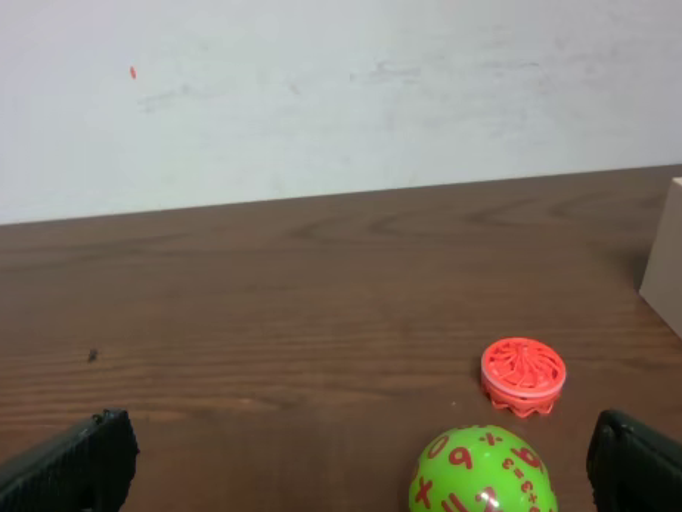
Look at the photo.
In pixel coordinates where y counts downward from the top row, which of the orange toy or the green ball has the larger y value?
The green ball
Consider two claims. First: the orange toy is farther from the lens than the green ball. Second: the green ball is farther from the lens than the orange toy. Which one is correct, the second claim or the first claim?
The first claim
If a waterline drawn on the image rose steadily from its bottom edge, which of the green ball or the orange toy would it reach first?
The green ball
